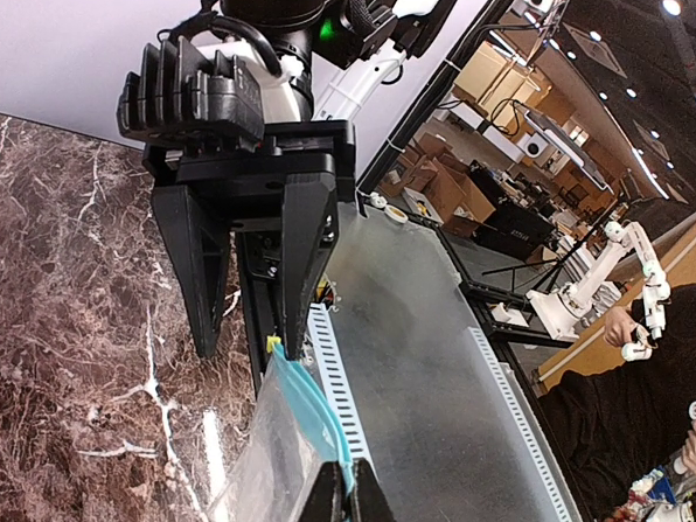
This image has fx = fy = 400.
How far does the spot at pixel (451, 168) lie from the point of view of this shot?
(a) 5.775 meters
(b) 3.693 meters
b
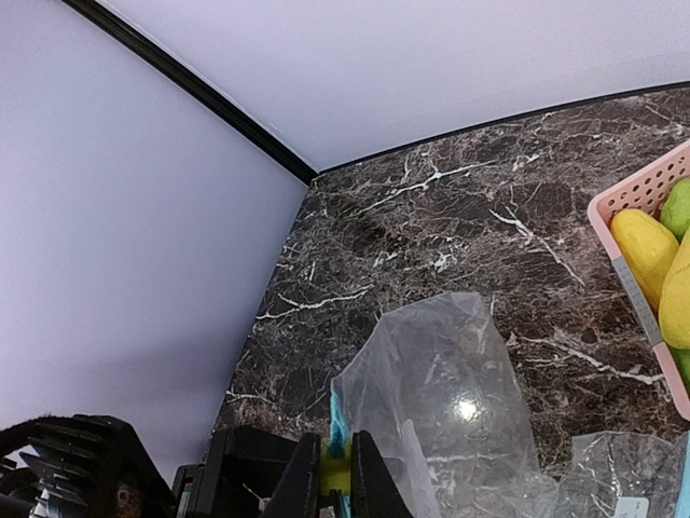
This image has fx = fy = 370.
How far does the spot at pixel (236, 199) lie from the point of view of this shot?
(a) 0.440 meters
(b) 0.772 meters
b
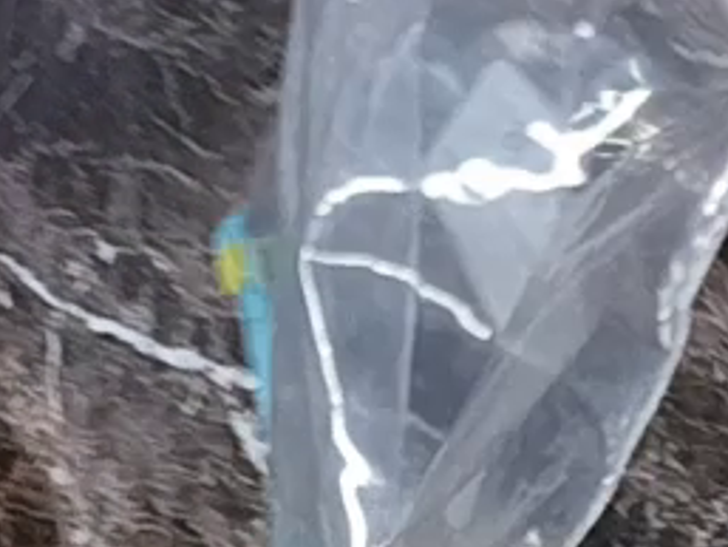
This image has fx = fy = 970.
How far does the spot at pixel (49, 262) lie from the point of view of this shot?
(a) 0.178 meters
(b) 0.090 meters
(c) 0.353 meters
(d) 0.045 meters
c
